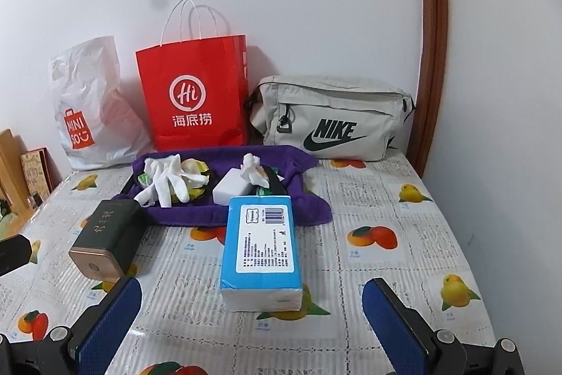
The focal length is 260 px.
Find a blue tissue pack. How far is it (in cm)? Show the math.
Location: (262, 246)
Edges: (223, 254), (297, 251)
Size in the image = sqrt((297 - 223)^2 + (254 - 251)^2) = 74 px
Physical size: about 8.7 cm
Depth = focal length * physical size / size in the image = 260 * 8.7 / 74 = 30.6 cm
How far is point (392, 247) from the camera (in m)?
0.359
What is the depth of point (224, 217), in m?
0.406
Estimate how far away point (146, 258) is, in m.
0.375
